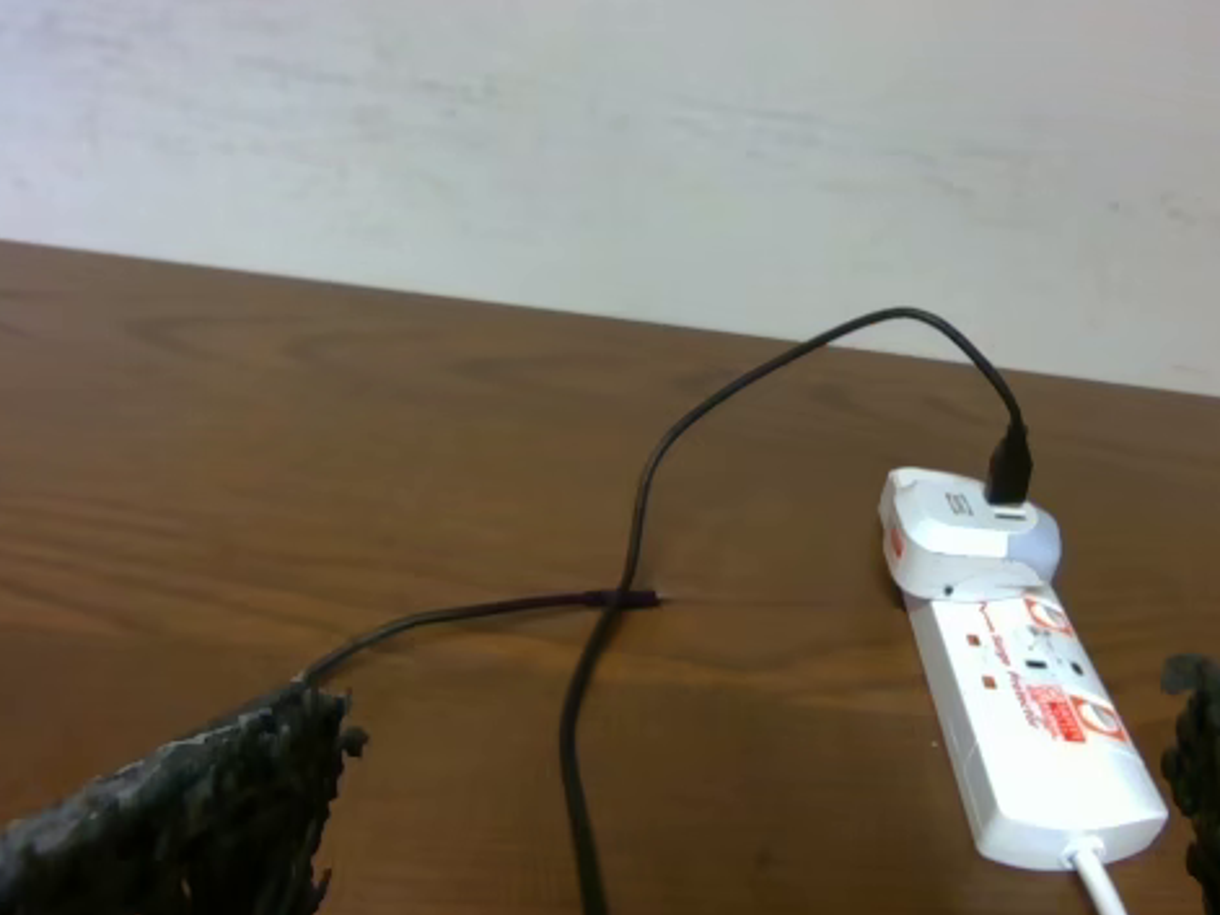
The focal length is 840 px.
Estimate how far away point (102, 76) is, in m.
0.521
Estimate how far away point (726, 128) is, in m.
0.533
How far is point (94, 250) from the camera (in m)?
0.578
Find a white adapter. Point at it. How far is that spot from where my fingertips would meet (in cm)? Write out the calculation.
Where the fingertips would meet: at (736, 761), depth ≈ 9.5 cm
White adapter: at (1065, 807), depth ≈ 26.2 cm
Forward = object depth - fingertip depth = 26.2 - 9.5 = 16.7 cm
Right of the fingertips ≈ 10.3 cm
Down from the fingertips ≈ 7.6 cm
Total distance = sqrt(forward^2 + right^2 + down^2) = sqrt(16.7^2 + 10.3^2 + 7.6^2) = 21.0 cm
